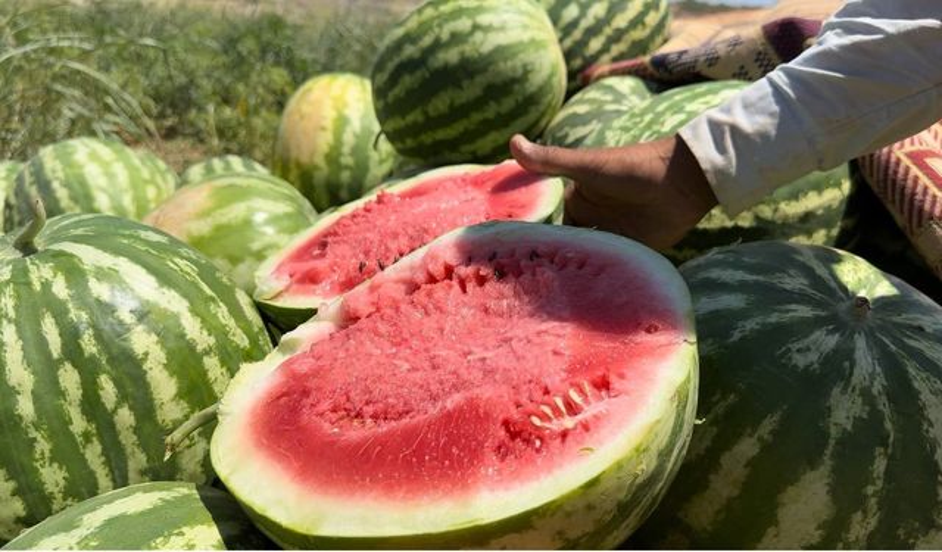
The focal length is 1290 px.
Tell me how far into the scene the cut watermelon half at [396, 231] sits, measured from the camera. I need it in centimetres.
About 121.0 centimetres from the camera.

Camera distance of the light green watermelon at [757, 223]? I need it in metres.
Estimated at 1.231 metres.

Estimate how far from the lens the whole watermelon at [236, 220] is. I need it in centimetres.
Depth: 137.1 centimetres.

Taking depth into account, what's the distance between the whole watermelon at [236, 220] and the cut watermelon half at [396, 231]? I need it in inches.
Roughly 9.5 inches.

